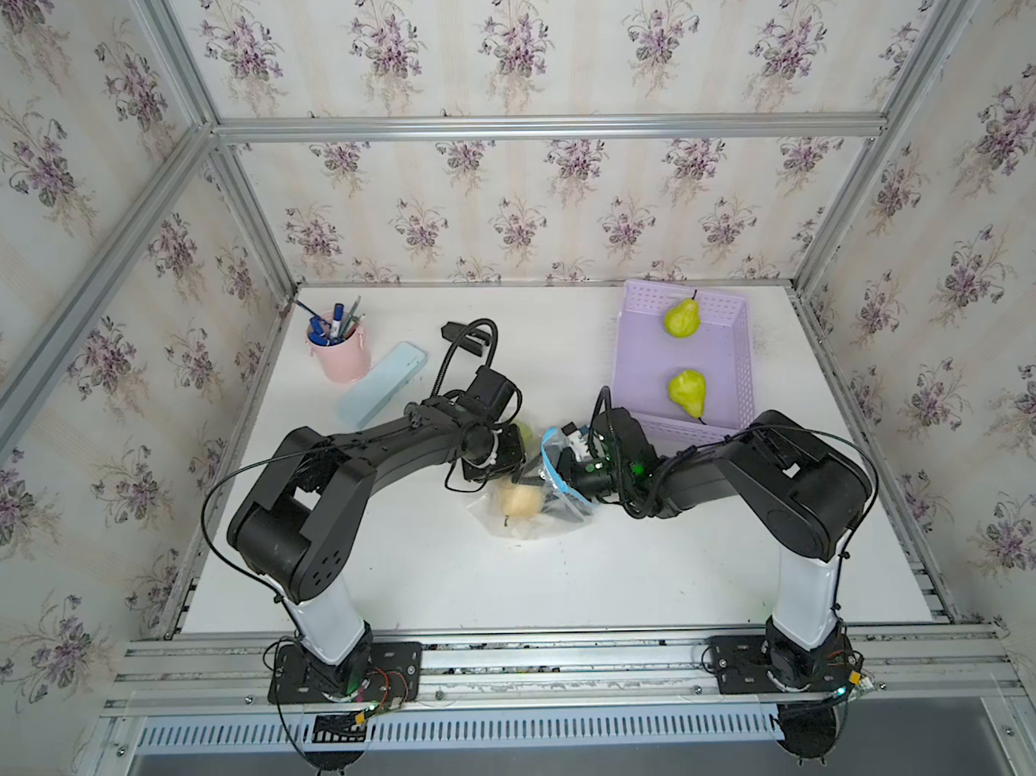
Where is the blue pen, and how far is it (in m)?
(339, 309), 1.016 m
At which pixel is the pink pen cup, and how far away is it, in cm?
(346, 360), 105.7 cm
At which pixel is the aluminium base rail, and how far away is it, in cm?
(639, 696), 73.3 cm
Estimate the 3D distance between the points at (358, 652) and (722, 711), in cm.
48.4
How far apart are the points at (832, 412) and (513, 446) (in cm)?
64.0
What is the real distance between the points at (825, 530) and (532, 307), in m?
0.794
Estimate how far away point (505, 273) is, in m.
1.248
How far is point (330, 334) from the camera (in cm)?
102.7
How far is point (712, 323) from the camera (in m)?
1.139
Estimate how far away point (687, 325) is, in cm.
109.1
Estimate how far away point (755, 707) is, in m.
0.726
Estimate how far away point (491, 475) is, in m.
0.820
